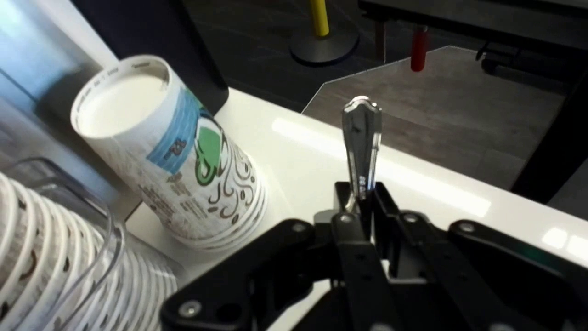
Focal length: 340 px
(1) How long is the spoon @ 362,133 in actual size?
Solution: 51 millimeters
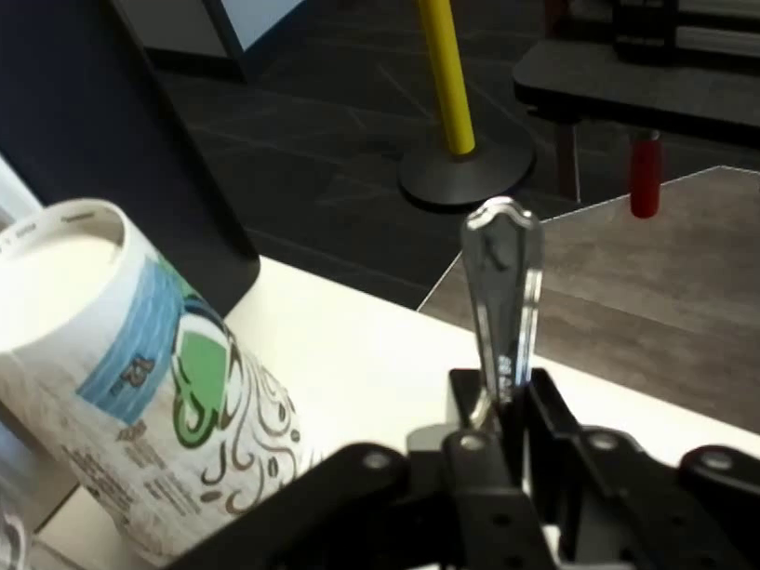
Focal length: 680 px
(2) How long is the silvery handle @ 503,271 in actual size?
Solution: 50 millimeters
